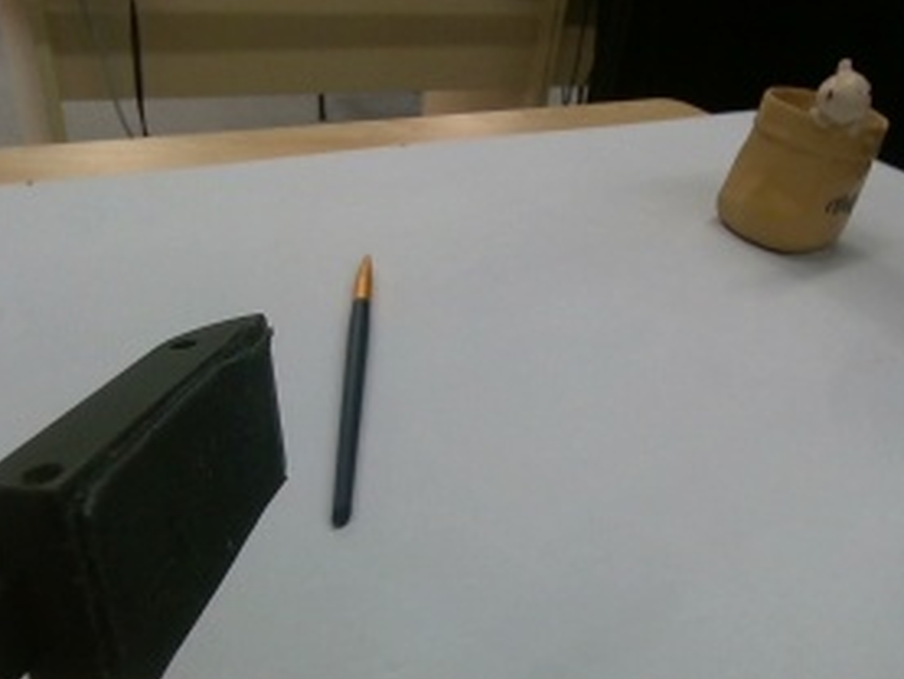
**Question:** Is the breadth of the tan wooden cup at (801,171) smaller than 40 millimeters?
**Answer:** no

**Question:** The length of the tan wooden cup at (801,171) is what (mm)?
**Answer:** about 105 millimeters

